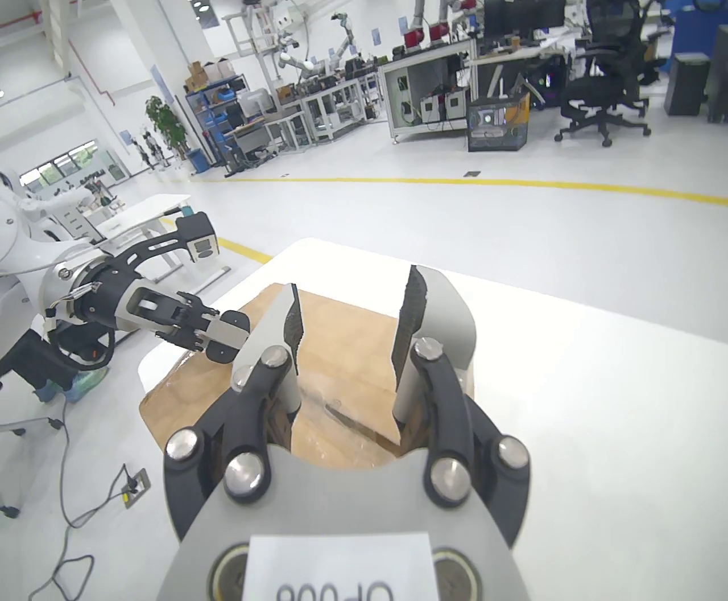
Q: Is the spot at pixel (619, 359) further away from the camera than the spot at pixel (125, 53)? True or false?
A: false
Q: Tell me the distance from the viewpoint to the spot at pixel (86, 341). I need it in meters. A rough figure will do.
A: 1.6
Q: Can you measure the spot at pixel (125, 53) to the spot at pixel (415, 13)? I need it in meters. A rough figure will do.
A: 5.8
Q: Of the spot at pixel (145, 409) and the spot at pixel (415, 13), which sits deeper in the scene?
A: spot at pixel (415, 13)
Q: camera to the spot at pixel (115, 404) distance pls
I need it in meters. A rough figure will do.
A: 1.4
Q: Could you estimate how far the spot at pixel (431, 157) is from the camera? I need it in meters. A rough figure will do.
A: 2.7
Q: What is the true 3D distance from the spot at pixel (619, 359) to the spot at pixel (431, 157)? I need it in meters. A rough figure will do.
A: 2.8
